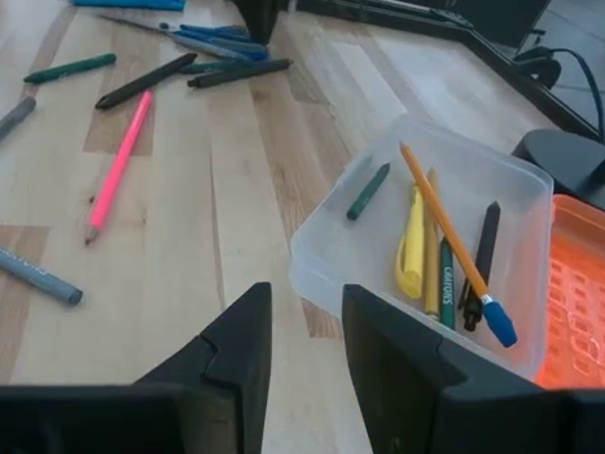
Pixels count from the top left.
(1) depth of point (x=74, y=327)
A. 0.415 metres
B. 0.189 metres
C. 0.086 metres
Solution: B
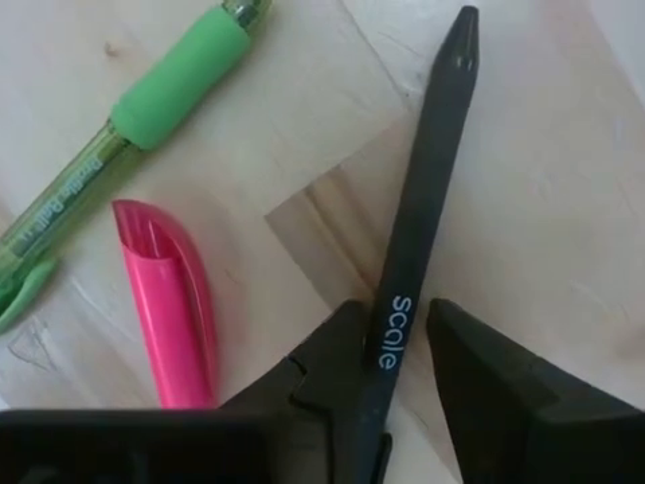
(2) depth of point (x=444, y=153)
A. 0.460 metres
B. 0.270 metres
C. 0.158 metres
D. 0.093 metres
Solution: D
